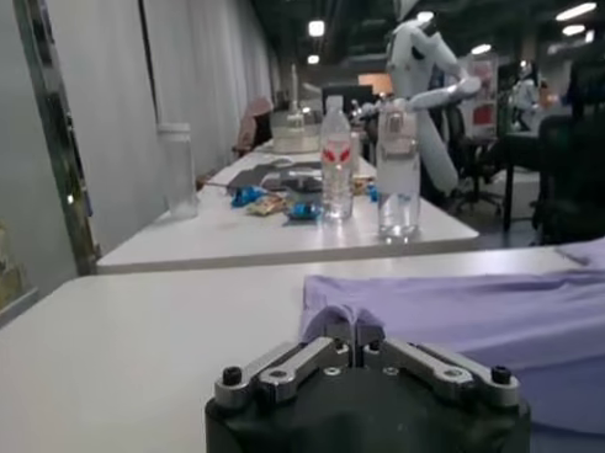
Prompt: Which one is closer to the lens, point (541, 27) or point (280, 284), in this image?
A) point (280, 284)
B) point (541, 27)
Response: A

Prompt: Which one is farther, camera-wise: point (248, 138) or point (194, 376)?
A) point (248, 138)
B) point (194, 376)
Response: A

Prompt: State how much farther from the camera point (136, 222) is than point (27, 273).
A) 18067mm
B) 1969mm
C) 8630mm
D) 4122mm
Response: B

